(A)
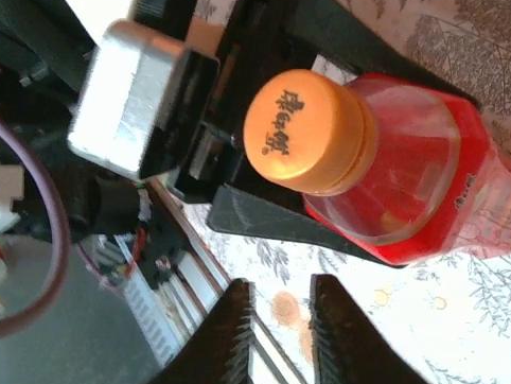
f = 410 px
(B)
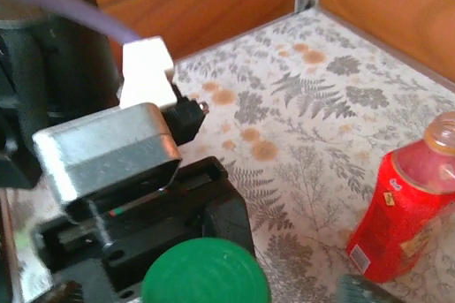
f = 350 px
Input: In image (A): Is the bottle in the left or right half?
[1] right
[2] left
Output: [1] right
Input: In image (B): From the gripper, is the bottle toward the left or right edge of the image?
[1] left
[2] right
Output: [2] right
